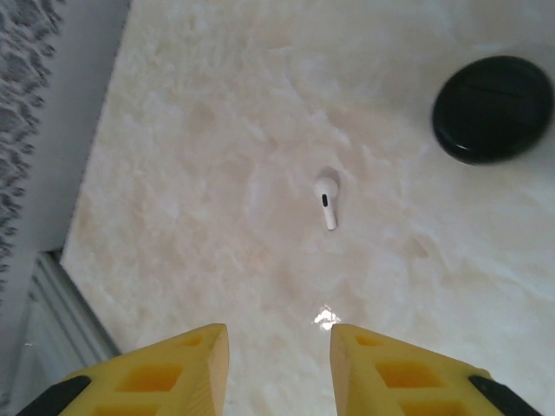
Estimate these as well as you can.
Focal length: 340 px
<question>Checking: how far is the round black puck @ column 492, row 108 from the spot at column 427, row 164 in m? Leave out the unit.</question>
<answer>0.042</answer>
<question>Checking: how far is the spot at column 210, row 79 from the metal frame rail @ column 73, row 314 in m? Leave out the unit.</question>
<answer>0.350</answer>
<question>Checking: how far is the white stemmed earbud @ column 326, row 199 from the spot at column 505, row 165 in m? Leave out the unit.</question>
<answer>0.093</answer>
